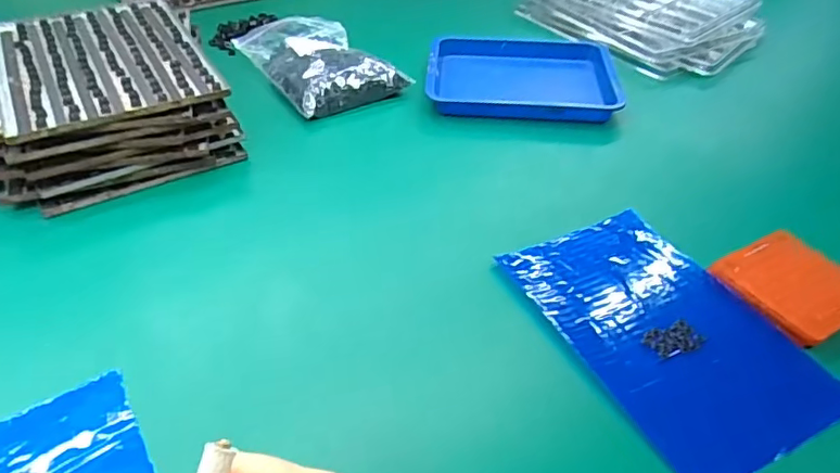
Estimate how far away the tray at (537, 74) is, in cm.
70.4
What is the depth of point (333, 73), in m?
0.697
